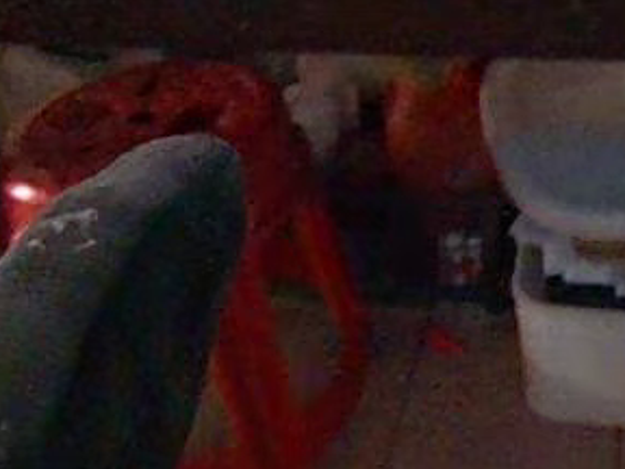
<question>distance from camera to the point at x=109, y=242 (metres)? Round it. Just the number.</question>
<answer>0.08</answer>
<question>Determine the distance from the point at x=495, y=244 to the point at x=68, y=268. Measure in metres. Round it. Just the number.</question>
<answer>1.07</answer>
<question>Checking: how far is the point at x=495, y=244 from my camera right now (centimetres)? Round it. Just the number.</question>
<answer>111</answer>
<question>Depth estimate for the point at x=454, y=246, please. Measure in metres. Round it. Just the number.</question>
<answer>1.13</answer>
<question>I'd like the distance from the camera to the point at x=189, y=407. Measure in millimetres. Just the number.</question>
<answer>90</answer>
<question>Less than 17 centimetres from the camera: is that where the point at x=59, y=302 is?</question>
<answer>Yes</answer>
